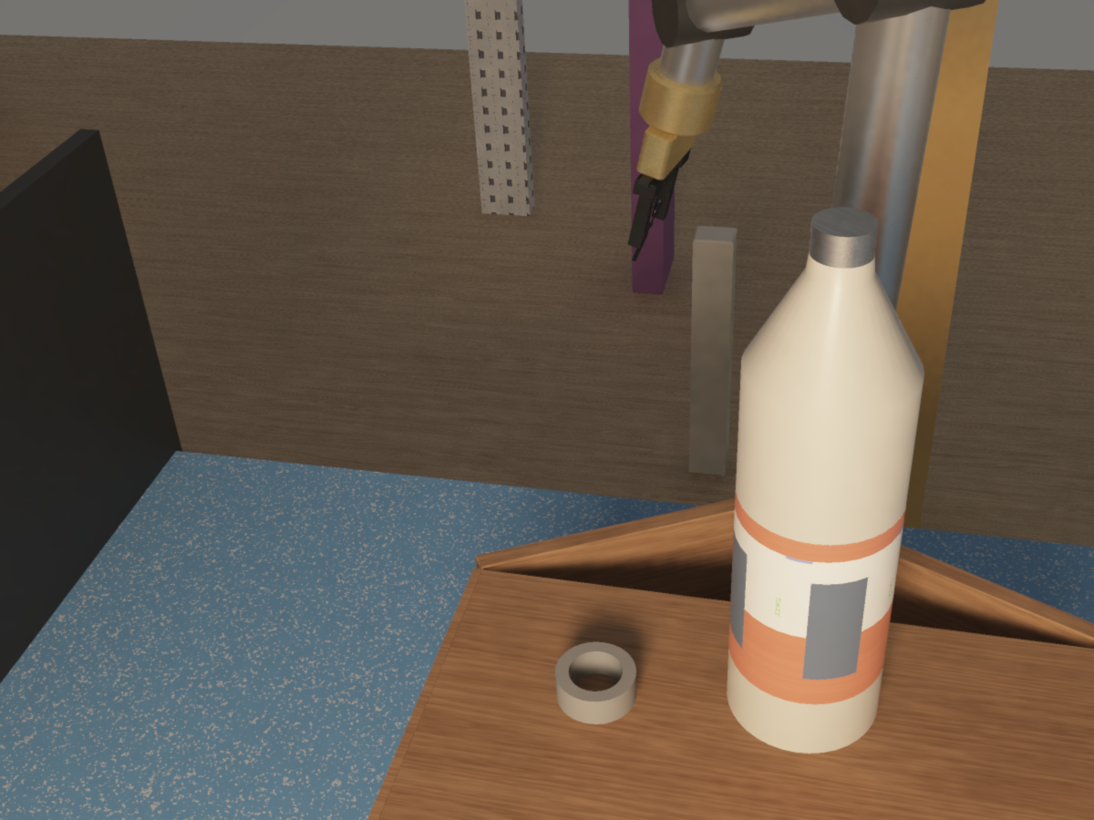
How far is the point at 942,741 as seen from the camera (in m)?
0.741

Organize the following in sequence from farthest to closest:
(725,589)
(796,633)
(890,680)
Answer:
(725,589), (890,680), (796,633)

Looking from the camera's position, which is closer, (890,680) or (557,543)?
(890,680)

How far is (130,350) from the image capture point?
1363mm

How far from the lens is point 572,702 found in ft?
2.489

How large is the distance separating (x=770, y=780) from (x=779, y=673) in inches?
2.51

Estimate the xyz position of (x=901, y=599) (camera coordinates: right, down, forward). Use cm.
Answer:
(24.0, 12.9, 88.4)

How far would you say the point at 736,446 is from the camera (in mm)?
2978

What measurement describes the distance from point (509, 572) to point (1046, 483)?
7.288 feet

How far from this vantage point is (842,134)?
2.764 ft

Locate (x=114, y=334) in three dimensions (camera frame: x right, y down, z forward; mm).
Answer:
(-440, -76, 1329)

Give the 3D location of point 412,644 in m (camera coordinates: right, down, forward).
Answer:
(-0.124, 0.217, 1.209)

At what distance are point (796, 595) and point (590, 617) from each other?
7.68 inches

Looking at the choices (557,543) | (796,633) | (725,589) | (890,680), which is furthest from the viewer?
(725,589)

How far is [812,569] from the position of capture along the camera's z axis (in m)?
0.660

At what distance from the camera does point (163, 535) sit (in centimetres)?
135.6

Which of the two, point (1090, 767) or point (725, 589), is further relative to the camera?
point (725, 589)

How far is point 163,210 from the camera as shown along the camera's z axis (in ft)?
13.571

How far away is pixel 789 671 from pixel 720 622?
0.405ft

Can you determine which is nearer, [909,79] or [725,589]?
[909,79]

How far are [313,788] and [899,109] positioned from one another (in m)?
0.700

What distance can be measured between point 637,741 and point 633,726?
0.011 metres

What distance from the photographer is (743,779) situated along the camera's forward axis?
72.5 centimetres
